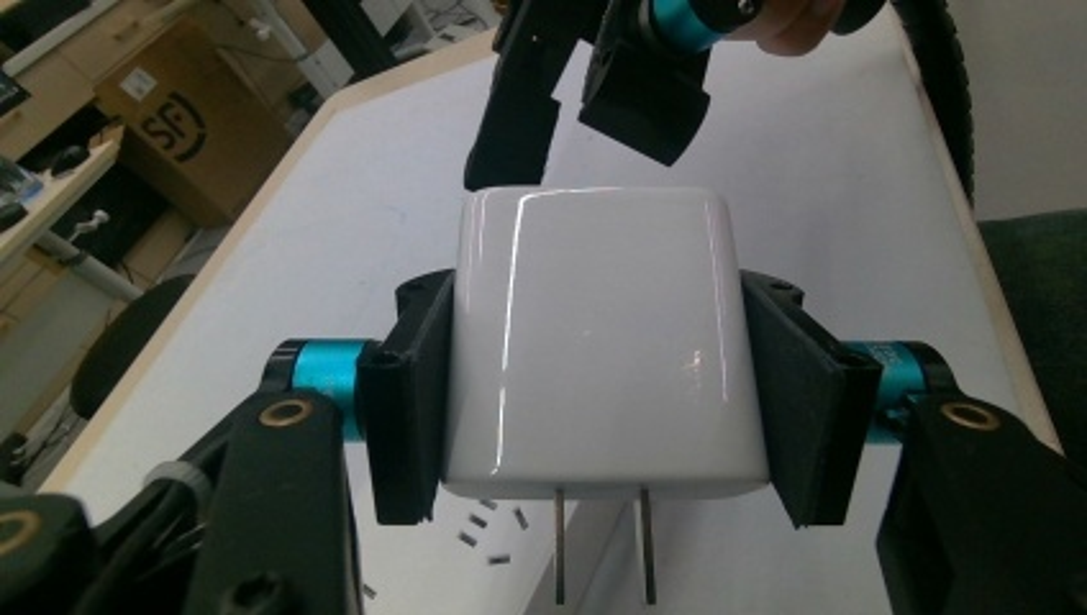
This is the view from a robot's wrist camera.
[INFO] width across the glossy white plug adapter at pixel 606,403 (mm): 48
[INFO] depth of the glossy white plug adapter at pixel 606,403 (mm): 87
